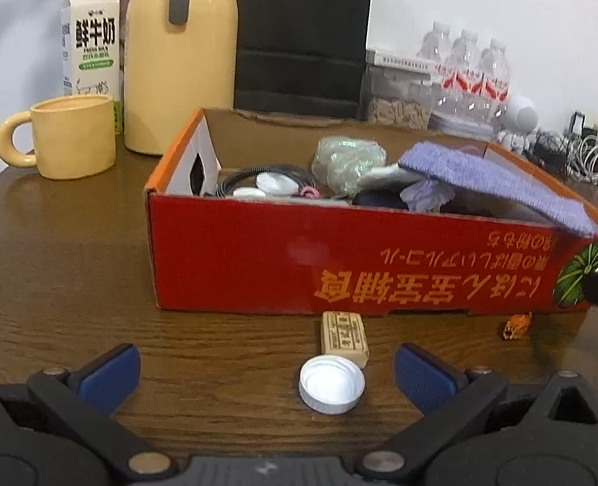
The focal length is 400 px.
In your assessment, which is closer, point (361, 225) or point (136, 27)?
point (361, 225)

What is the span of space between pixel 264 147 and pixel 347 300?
0.749ft

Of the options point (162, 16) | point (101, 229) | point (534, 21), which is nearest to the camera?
point (101, 229)

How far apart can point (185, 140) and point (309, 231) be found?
132mm

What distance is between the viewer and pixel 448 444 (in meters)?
0.066

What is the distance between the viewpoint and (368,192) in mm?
329

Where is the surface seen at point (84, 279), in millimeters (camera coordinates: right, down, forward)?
(-137, 23, 229)

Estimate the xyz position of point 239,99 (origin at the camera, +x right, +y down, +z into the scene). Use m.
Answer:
(-0.086, -0.215, 0.564)

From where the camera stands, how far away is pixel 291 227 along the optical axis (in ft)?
0.624

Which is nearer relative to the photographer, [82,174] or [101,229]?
[101,229]

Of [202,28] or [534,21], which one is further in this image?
[534,21]

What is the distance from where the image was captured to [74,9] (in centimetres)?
40.1

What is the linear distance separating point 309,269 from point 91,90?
0.452 m

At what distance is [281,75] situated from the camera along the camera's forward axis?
554 millimetres

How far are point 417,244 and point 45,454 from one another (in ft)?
0.620

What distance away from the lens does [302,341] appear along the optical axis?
0.207 metres

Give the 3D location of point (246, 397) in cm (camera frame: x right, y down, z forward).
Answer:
(-2.3, 7.0, 17.0)

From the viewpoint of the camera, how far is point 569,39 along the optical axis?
65.2 centimetres

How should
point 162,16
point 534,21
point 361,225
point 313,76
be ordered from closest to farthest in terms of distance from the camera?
point 361,225 < point 162,16 < point 313,76 < point 534,21

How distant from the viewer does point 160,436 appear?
14.5cm

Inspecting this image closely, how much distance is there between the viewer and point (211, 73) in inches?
16.64

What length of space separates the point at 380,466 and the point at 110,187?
36.9 centimetres

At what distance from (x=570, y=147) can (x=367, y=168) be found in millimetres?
640
